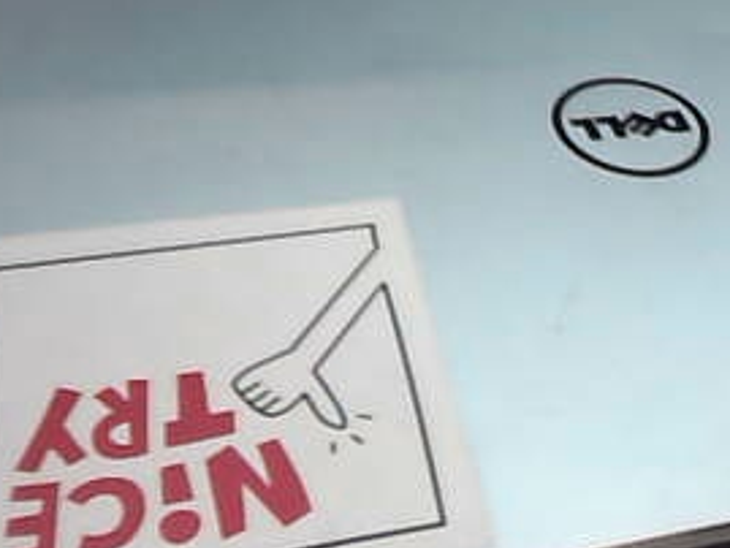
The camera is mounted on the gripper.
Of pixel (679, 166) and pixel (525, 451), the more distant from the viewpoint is pixel (679, 166).
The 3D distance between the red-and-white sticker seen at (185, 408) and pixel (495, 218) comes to three inches.
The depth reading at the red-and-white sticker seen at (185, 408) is nine inches.
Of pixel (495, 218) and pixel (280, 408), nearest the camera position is pixel (280, 408).
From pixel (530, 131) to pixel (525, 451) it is four inches.
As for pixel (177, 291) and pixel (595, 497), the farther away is pixel (177, 291).
